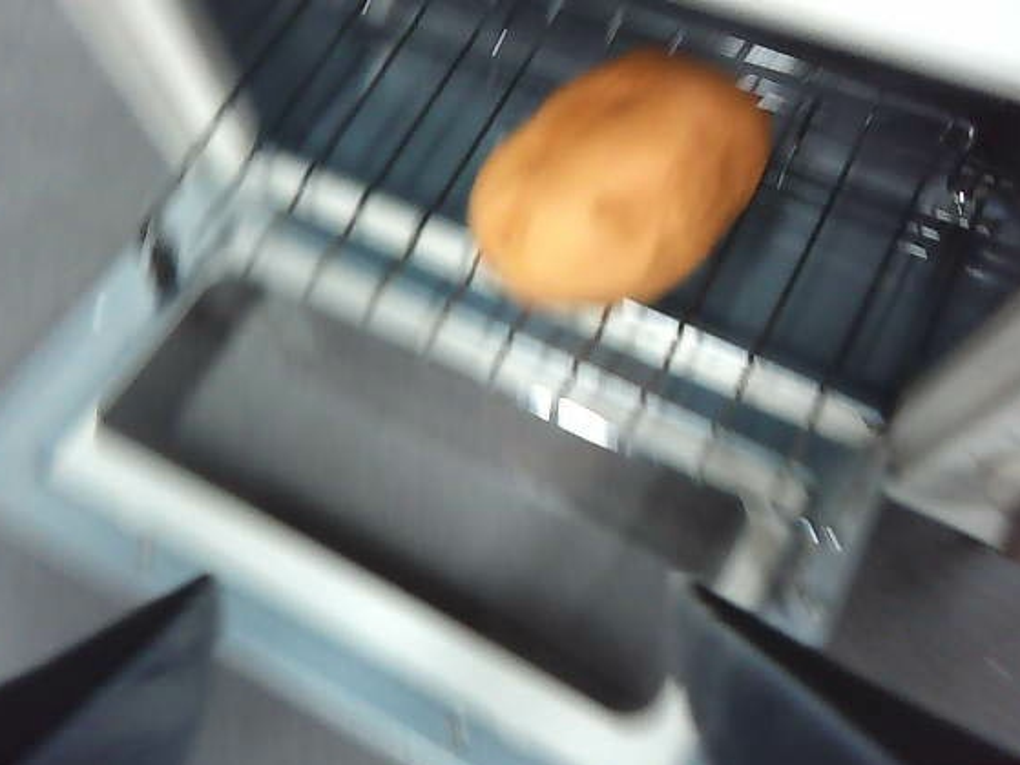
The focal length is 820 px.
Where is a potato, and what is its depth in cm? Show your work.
Location: (619, 178)
Endpoints: (511, 293), (729, 75)
Size in pixels = sqrt((729 - 511)**2 + (293 - 75)**2) = 308 px
Physical size ~ 8.3 cm
Distance from the camera = focal length * physical size / size in pixels = 820 * 8.3 / 308 = 22.1 cm
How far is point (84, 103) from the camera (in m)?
0.39
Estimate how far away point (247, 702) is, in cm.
29.6
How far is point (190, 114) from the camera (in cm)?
29.8
